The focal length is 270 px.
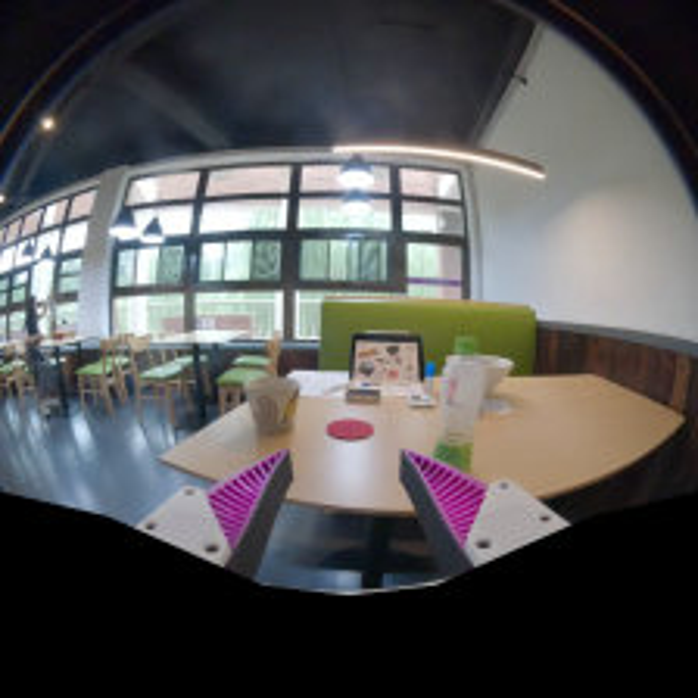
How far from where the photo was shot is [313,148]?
2770 millimetres

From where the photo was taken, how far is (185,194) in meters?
2.806

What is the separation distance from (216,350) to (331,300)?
6.999ft

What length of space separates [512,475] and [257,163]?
13.191ft

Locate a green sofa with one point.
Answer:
(422, 322)

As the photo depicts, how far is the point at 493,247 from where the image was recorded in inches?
98.56

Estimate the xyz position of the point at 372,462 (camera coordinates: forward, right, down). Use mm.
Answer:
(373, 33, 167)

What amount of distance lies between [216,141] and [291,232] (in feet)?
5.803

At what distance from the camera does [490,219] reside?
2482mm

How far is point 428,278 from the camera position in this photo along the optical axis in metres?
3.204

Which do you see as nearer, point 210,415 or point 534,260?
point 534,260

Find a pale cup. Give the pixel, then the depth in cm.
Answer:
(272, 400), 44.2 cm

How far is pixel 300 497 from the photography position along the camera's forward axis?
287mm

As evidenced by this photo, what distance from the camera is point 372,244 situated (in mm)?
3173

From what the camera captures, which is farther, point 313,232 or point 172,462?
point 313,232

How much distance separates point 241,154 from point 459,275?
10.753 ft

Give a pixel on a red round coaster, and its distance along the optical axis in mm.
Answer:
(350,431), 479 mm

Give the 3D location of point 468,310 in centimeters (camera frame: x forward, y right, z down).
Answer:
(137.7, 65.0, -20.7)

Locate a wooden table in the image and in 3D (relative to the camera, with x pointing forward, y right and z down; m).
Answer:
(546,422), at (0.458, 0.428, 0.161)

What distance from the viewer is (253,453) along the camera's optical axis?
38.6 cm

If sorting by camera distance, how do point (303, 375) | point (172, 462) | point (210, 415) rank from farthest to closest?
1. point (210, 415)
2. point (303, 375)
3. point (172, 462)
